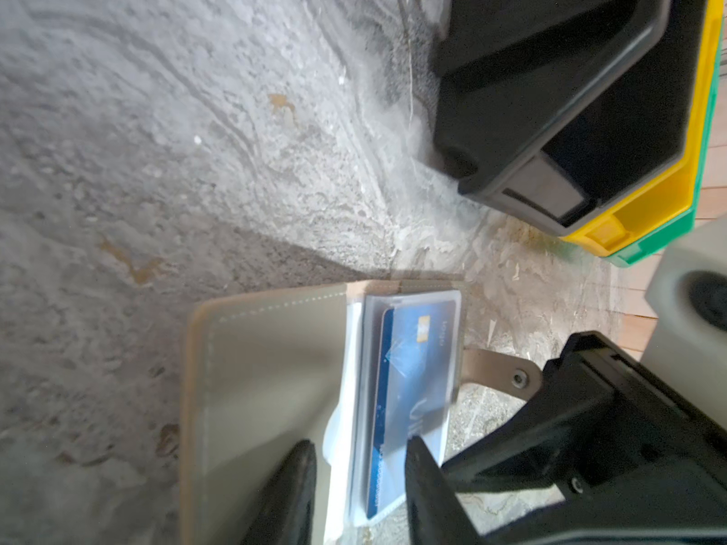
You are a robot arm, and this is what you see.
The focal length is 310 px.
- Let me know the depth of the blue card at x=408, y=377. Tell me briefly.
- The blue card at x=408, y=377 sits 13.4cm from the camera.
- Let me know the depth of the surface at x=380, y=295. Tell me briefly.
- The surface at x=380, y=295 sits 12.3cm from the camera.
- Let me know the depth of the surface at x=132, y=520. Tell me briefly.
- The surface at x=132, y=520 sits 8.1cm from the camera.
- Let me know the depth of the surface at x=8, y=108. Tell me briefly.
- The surface at x=8, y=108 sits 6.1cm from the camera.
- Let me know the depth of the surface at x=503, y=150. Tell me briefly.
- The surface at x=503, y=150 sits 11.8cm from the camera.
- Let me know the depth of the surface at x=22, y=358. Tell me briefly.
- The surface at x=22, y=358 sits 6.5cm from the camera.
